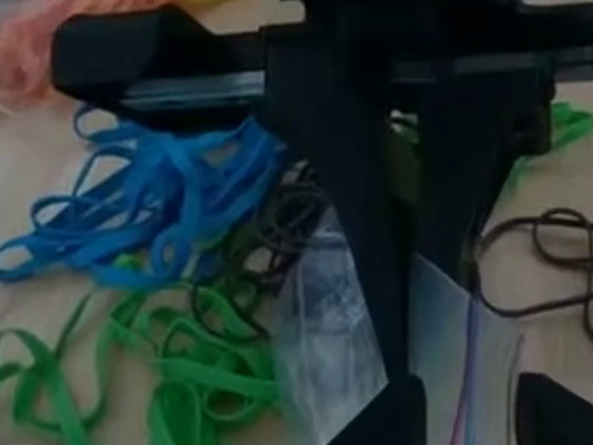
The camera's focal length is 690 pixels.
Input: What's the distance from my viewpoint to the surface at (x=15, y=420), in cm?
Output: about 25.9 cm
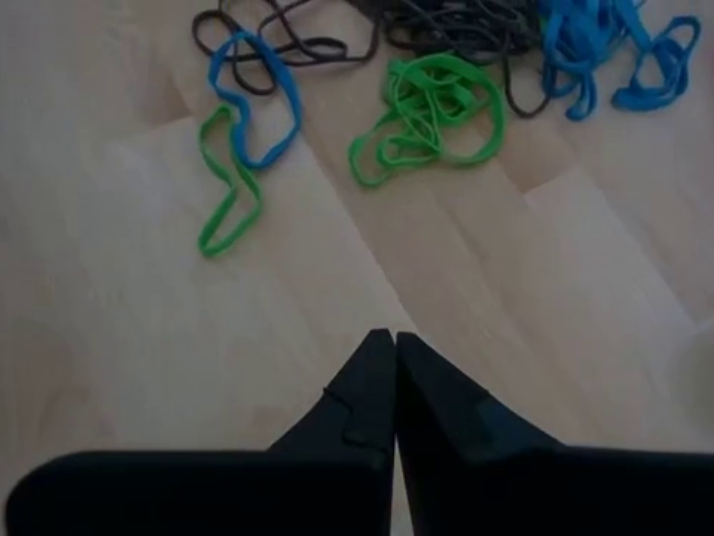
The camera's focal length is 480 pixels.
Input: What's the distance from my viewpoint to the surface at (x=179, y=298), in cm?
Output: about 20.0 cm
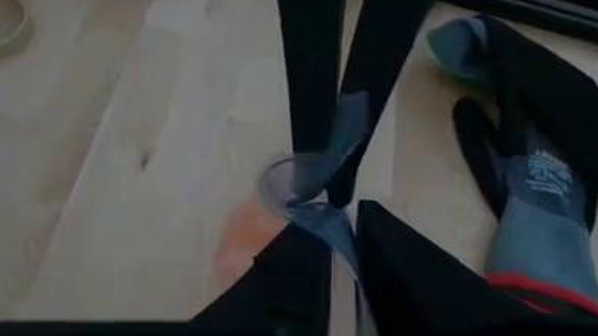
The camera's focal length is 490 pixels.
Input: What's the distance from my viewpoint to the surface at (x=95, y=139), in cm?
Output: about 33.4 cm
